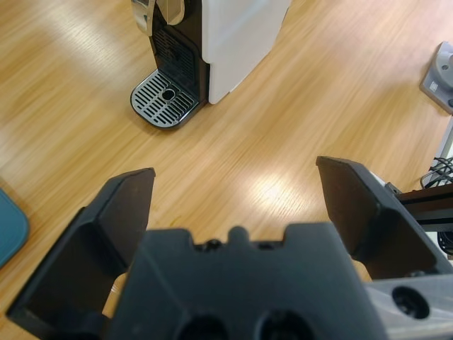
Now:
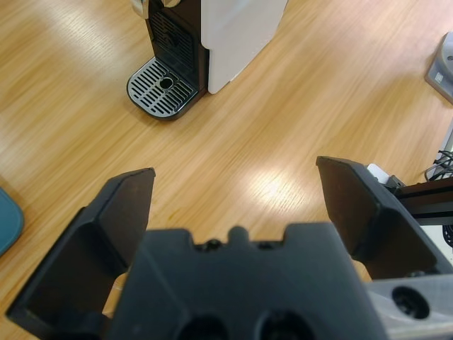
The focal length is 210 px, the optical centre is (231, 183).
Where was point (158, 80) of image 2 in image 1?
[160, 91]
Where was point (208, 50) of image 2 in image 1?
[208, 64]
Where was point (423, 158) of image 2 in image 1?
[419, 165]
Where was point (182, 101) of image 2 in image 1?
[184, 112]
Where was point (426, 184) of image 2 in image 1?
[422, 191]
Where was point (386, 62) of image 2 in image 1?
[382, 72]
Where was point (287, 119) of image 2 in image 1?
[285, 127]
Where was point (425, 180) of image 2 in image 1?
[421, 187]
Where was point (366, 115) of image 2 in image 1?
[362, 123]
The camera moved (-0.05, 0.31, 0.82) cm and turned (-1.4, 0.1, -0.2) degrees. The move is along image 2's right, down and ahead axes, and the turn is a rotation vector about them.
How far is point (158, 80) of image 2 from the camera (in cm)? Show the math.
In image 1: (160, 91)
Lens distortion: small
Without the rotation = (160, 91) rotated by (1.4, -0.1, 0.2) degrees = (159, 85)
Parallax in y = 85 − 80 = 5 px, too small to triangulate
Depth ≈ 30.0 cm
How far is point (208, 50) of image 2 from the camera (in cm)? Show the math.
In image 1: (208, 64)
Lens distortion: small
Without the rotation = (208, 64) rotated by (1.4, -0.1, 0.2) degrees = (208, 57)
Parallax in y = 57 − 50 = 7 px, too small to triangulate
Depth ≈ 24.3 cm
